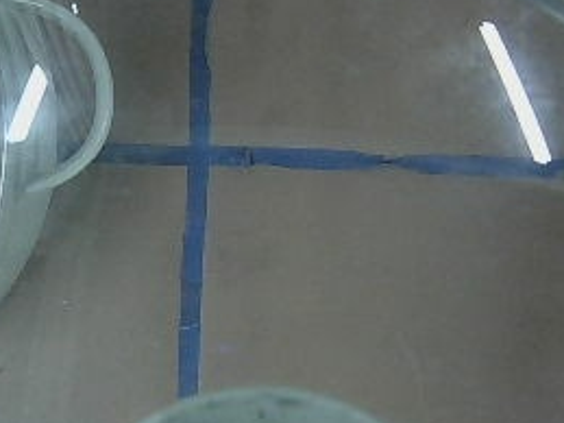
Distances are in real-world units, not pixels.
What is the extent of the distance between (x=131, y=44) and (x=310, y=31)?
0.084 m

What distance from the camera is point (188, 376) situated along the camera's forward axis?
492mm

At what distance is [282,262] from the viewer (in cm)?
49.1

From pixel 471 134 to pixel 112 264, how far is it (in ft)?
0.600

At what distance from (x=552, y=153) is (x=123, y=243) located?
0.209 m

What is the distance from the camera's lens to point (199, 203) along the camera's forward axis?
0.485m

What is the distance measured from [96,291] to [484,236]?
0.620ft

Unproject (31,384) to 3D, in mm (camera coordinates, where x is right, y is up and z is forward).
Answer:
(-122, -84, 483)

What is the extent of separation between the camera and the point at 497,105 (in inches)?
19.39

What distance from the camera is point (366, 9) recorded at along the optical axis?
484mm

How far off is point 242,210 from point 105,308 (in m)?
0.082

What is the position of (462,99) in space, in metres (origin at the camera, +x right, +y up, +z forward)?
(0.085, 0.053, 0.491)

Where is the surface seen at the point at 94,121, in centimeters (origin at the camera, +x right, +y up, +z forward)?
(-6.8, 3.3, 36.7)

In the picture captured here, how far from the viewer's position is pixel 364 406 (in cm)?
50.2

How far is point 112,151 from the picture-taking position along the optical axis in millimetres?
479

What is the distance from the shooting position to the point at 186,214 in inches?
19.08

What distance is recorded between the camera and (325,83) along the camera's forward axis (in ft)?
1.593

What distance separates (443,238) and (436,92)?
0.070 m
